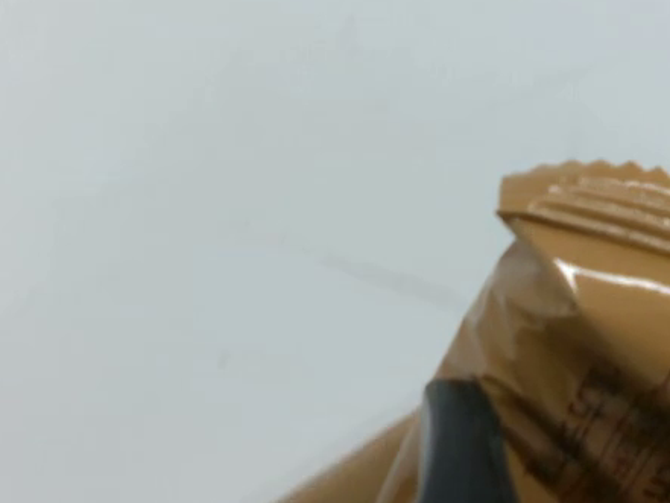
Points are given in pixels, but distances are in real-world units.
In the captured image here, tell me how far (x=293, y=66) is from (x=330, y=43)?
0.046ft

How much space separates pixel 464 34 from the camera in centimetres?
29.3

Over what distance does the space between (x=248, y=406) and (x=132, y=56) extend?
10.8cm

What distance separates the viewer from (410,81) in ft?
0.941

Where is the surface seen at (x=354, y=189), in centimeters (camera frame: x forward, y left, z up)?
(27.8, -0.6, 1.9)

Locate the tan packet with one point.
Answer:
(657, 330)

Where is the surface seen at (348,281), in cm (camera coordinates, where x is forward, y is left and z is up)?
(27.5, -0.4, -0.9)

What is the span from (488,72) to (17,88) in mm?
144

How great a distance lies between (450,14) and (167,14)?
8.9 cm

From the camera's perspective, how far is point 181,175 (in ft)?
0.876

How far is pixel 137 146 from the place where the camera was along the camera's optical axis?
26.5 cm

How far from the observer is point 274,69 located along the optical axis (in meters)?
0.277

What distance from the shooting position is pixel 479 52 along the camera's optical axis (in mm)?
293

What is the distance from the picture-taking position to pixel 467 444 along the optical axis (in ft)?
0.308

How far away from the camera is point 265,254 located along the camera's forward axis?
0.269 m
